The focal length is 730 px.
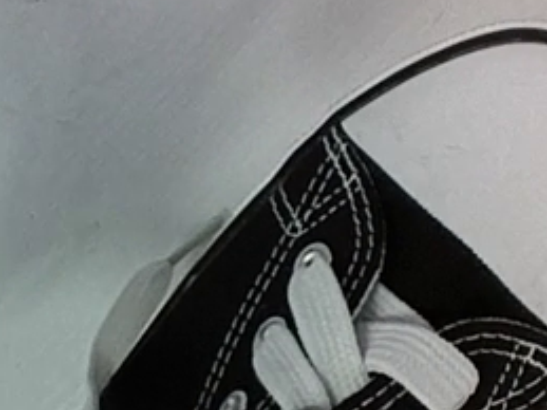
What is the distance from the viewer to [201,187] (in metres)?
0.21

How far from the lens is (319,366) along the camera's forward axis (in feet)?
0.43

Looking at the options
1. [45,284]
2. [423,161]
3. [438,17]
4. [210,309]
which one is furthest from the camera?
[45,284]

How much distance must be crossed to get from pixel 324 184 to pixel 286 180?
1.3cm

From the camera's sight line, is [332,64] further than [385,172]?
Yes

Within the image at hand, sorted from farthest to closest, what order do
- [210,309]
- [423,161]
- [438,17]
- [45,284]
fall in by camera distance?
[45,284] → [438,17] → [210,309] → [423,161]

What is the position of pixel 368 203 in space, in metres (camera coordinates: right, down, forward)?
(0.019, 0.000, 0.144)

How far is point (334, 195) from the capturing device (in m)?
0.15

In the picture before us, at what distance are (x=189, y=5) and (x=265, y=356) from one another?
128 millimetres

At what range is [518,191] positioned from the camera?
0.13 m

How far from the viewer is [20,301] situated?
0.22m

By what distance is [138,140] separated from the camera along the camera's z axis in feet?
0.72

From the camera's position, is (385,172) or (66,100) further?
(66,100)

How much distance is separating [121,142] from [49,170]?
29 millimetres

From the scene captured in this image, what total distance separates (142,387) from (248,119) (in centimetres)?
8.2

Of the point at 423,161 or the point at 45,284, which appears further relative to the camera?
the point at 45,284

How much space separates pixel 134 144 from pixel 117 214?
22 millimetres

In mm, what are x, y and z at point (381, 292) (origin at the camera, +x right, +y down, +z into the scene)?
(21, 16, 138)

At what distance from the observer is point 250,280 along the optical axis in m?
0.16

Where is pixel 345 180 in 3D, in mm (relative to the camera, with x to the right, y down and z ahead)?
(15, -5, 150)

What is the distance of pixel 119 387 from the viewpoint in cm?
17.0

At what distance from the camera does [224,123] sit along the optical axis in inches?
8.23
